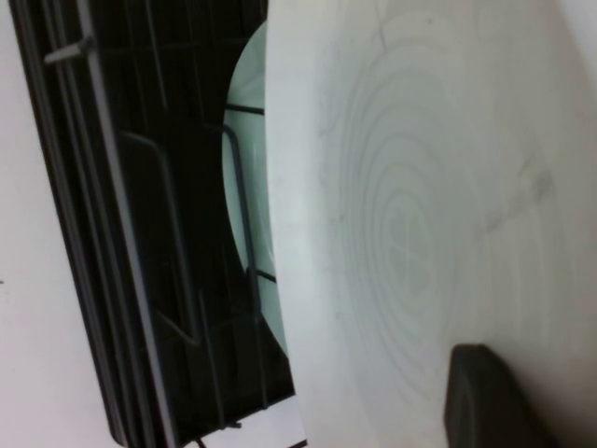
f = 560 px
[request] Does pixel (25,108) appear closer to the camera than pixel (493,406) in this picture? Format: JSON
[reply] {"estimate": false}
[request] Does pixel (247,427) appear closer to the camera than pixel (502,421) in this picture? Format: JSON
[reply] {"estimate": false}
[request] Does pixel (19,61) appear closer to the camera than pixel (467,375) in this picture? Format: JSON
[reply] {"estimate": false}
